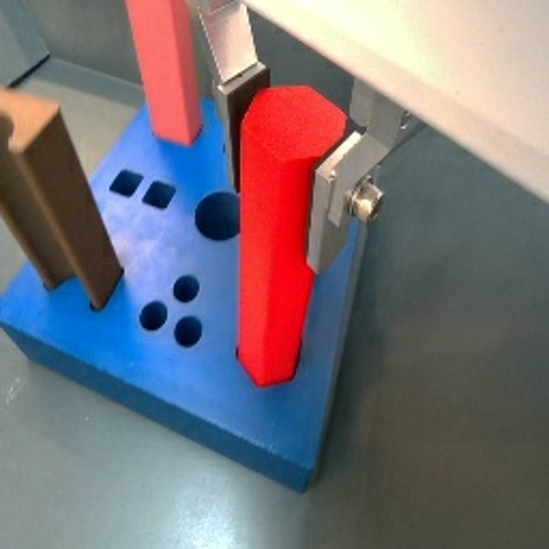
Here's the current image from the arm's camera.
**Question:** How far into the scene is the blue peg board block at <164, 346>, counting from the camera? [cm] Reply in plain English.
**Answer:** The distance from the camera to the blue peg board block at <164, 346> comes out to 22.2 centimeters.

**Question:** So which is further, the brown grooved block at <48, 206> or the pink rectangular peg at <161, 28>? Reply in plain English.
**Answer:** Of the pair the brown grooved block at <48, 206> and the pink rectangular peg at <161, 28>, the one farther out is the pink rectangular peg.

